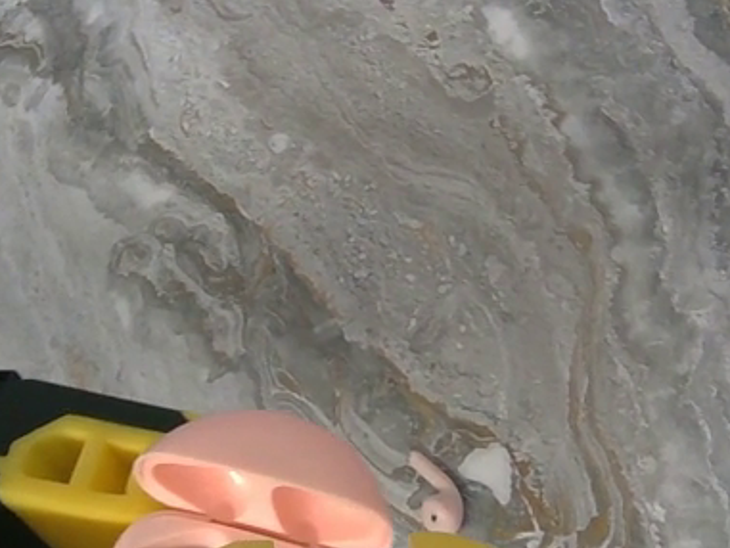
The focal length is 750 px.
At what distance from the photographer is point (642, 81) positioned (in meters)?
0.288

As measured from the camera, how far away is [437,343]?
0.297 m

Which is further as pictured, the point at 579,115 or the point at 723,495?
the point at 579,115

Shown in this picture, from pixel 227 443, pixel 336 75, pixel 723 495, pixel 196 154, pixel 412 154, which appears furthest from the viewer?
pixel 196 154

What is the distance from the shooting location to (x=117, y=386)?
36.3 centimetres

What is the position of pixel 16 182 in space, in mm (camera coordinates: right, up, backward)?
(-208, 54, -438)

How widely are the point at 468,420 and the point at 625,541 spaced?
0.067 m

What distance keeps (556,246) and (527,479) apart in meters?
0.087

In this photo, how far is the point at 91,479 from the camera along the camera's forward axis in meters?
0.135

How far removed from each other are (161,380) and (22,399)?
0.678ft

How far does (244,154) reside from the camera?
14.39 inches

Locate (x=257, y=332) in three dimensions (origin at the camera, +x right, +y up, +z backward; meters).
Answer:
(-0.048, -0.026, -0.335)

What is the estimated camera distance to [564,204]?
289 millimetres

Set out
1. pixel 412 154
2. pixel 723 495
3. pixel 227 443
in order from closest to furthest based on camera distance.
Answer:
pixel 227 443
pixel 723 495
pixel 412 154

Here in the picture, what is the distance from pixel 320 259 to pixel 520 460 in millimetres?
121

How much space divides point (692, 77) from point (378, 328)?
15.2 centimetres

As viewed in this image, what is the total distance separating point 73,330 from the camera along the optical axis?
0.386 meters

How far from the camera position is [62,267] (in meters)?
0.402

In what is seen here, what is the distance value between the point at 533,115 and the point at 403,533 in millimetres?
171

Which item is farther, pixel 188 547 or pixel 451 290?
pixel 451 290

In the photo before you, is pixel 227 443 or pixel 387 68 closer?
pixel 227 443

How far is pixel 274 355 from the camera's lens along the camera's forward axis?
328mm

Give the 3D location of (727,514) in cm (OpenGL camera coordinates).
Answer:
(11.5, -7.6, -23.9)
